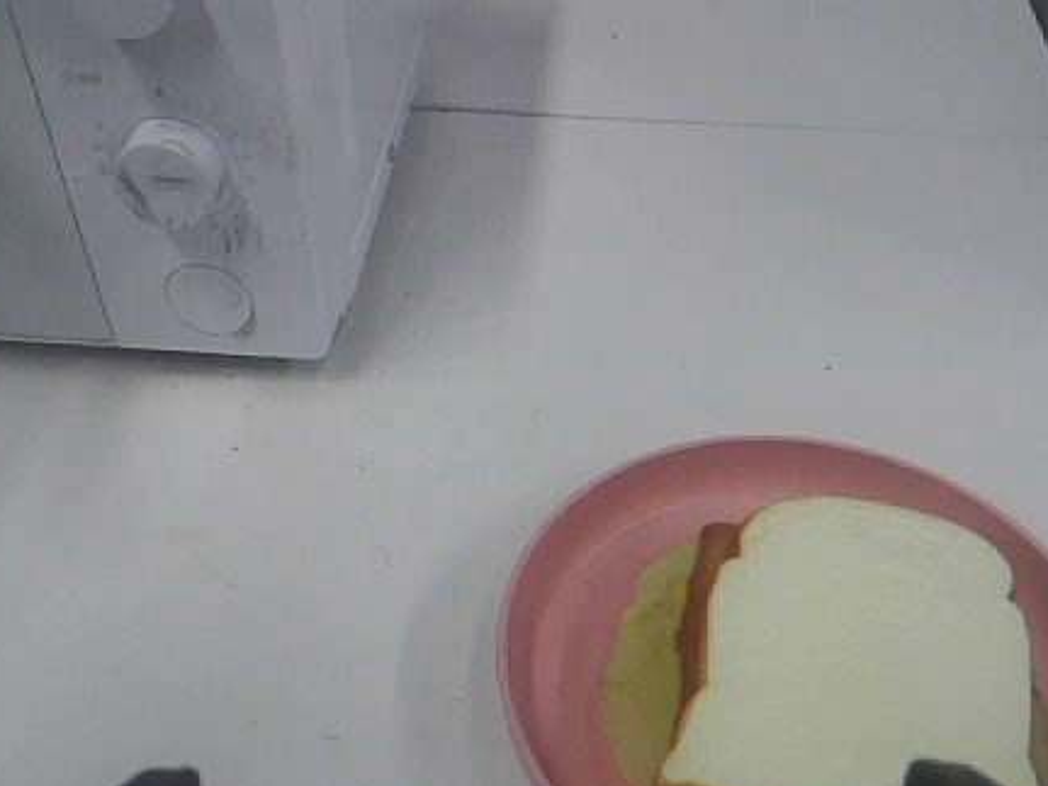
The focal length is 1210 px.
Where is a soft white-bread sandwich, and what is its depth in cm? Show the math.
Pixel: (866, 643)
Edges: (698, 651), (1030, 715)
Size in the image = sqrt((1030 - 698)**2 + (715 - 651)**2) = 338 px
Physical size ~ 10.2 cm
Distance = focal length * physical size / size in the image = 1210 * 10.2 / 338 = 36.5 cm
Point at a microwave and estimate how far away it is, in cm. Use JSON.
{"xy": [76, 171], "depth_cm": 46.4}
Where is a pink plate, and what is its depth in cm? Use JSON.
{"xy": [579, 570], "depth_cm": 45.6}
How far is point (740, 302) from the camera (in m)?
0.584
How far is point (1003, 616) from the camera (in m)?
0.401
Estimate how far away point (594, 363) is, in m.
0.552
